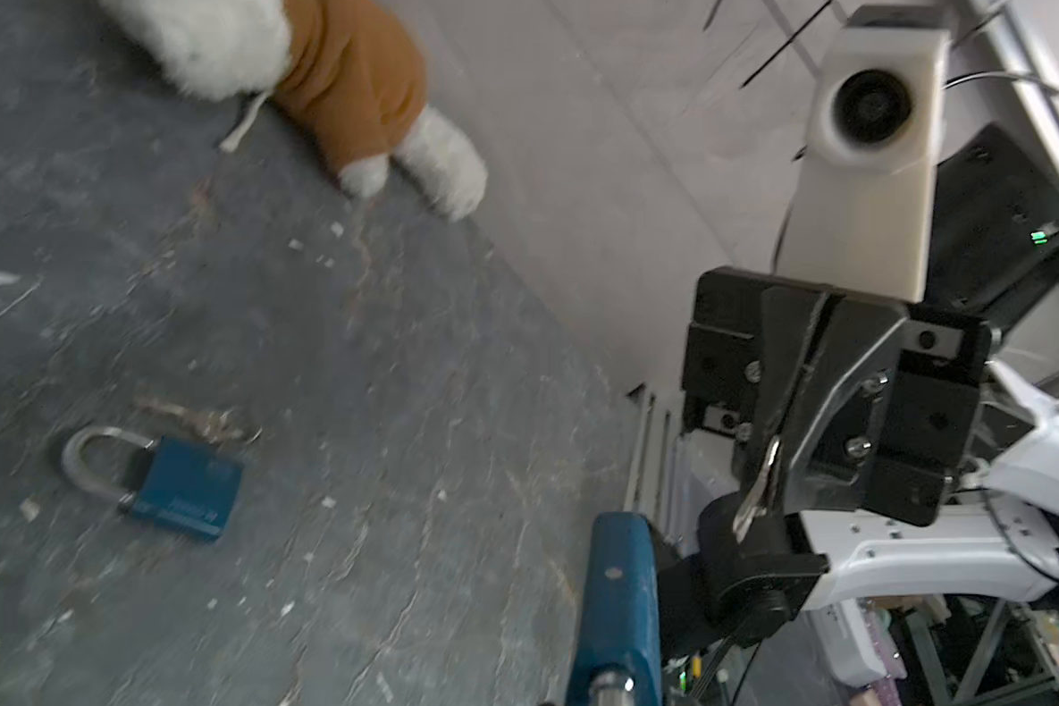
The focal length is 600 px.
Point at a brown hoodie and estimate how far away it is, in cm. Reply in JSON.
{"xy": [353, 88], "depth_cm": 44.1}
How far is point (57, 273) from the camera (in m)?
0.275
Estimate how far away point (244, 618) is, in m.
0.262
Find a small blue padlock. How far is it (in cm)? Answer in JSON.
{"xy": [186, 494], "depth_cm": 25.6}
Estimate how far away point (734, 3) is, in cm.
54.6
